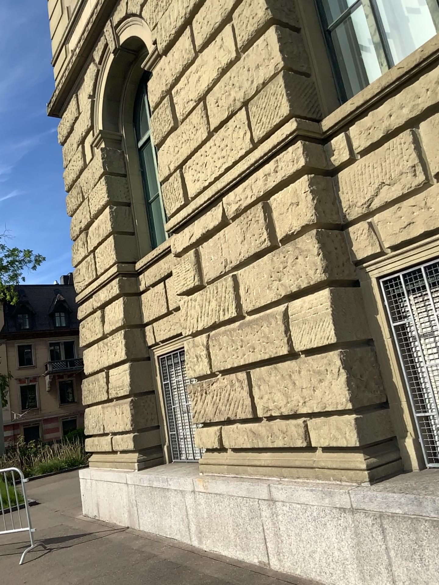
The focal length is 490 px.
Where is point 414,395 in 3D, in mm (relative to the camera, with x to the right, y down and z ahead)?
(1539, 860, 3842)

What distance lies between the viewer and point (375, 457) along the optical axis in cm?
365

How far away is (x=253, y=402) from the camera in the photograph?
15.2ft

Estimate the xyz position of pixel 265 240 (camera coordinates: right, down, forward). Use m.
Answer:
(0.44, -0.44, 4.59)

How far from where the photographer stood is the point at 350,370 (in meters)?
3.86

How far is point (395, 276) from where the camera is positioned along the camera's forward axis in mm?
3875

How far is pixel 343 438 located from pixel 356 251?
1531 millimetres

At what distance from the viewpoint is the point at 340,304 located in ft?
13.0

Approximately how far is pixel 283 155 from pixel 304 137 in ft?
0.87

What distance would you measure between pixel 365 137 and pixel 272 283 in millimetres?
1473

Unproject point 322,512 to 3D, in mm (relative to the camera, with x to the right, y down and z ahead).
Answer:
(803, 1743, 3766)

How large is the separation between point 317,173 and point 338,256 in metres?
0.79

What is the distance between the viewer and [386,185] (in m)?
3.85

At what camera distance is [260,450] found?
4.55m

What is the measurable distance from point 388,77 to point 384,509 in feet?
10.5

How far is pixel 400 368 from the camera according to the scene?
3.92m

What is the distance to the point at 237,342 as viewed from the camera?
483 cm
